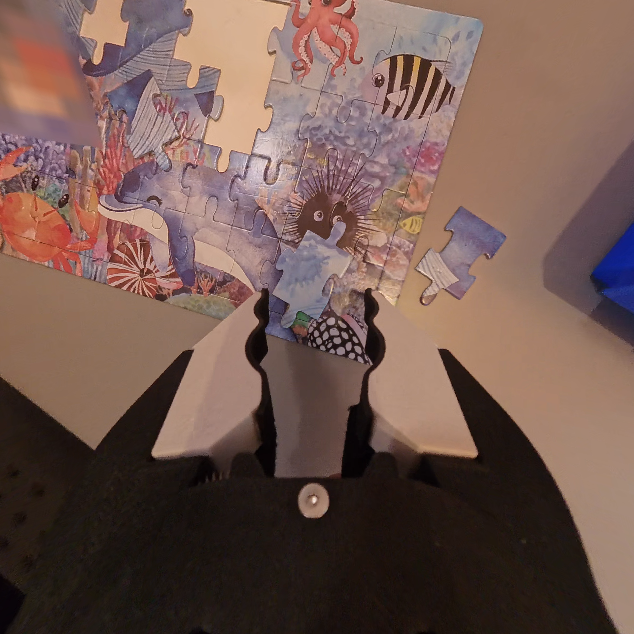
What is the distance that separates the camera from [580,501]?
167mm

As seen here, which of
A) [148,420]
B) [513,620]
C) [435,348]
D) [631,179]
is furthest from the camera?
[631,179]

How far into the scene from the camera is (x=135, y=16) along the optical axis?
0.571 ft

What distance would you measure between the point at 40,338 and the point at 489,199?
0.32 m

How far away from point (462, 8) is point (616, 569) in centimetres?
35.7

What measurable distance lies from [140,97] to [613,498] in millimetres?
394

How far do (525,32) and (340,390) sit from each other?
0.791ft

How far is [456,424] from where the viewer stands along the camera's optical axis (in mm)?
68

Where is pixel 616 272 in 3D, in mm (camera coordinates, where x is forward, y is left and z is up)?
(143, -161, 24)

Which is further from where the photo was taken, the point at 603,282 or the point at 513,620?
the point at 603,282

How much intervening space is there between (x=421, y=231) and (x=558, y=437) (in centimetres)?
15.4

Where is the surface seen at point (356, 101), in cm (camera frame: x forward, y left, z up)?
(16.6, -2.5, 13.4)

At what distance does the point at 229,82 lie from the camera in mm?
171

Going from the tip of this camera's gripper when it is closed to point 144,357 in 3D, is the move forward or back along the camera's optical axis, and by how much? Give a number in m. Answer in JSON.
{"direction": "forward", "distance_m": 0.033}

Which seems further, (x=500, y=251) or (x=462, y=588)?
(x=500, y=251)

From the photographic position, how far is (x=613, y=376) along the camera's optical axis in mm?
162

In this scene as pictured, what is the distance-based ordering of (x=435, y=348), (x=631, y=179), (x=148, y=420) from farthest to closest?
(x=631, y=179) > (x=435, y=348) > (x=148, y=420)

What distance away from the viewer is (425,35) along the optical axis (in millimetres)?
161

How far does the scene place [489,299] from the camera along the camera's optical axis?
0.17m

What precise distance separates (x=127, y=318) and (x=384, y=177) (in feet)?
0.64

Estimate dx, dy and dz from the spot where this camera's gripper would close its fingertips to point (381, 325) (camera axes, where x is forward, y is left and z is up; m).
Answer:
(-0.049, -0.025, -0.018)

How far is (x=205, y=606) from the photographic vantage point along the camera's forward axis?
0.04 metres

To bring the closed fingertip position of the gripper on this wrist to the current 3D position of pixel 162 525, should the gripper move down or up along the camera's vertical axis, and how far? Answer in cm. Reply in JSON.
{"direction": "down", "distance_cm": 5.1}

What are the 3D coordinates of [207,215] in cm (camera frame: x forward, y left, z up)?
(17.7, 7.3, 6.7)

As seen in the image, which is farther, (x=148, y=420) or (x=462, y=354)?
(x=462, y=354)

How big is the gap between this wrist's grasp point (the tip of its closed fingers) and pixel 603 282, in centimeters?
16.8

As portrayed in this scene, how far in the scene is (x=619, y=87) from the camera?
15.4 centimetres
